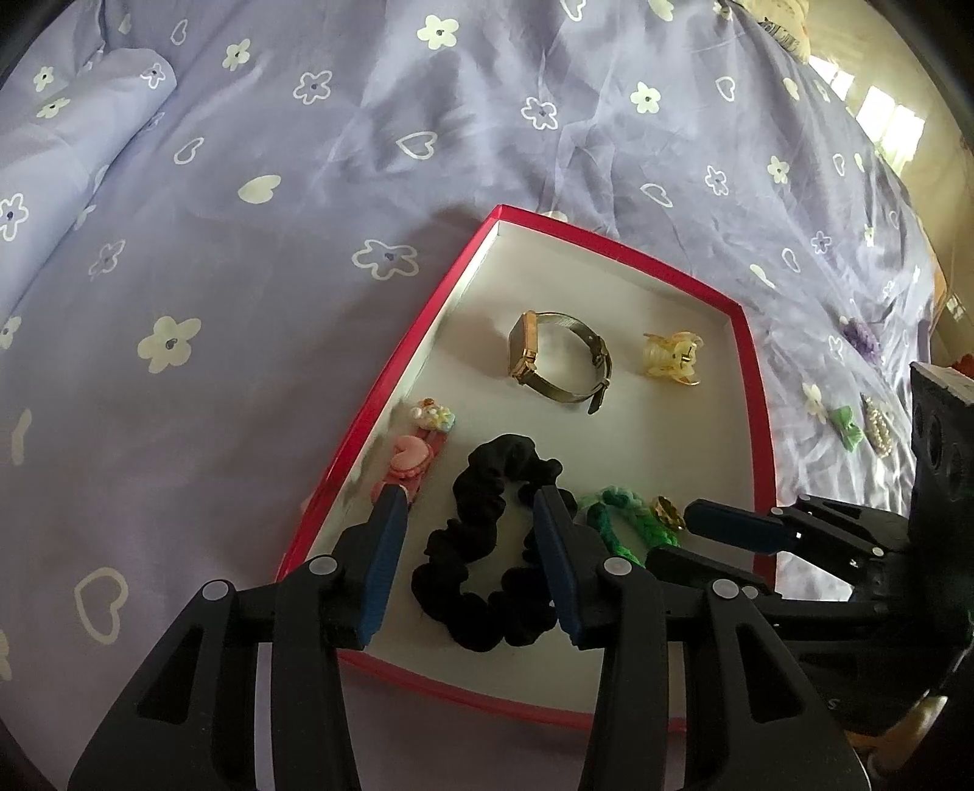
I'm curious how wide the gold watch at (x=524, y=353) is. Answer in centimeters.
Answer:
Best guess: 6.2 centimeters.
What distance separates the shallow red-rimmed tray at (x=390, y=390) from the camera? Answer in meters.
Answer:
I'd estimate 0.165 meters.
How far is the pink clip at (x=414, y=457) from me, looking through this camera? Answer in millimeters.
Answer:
The camera is 156 millimeters from the pink clip at (x=414, y=457).
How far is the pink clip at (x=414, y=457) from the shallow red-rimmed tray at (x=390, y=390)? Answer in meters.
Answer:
I get 0.032 meters.
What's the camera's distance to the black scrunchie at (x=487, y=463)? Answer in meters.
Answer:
Looks like 0.150 meters.
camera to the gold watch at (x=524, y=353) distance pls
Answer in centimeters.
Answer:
It's roughly 18.5 centimeters from the lens.
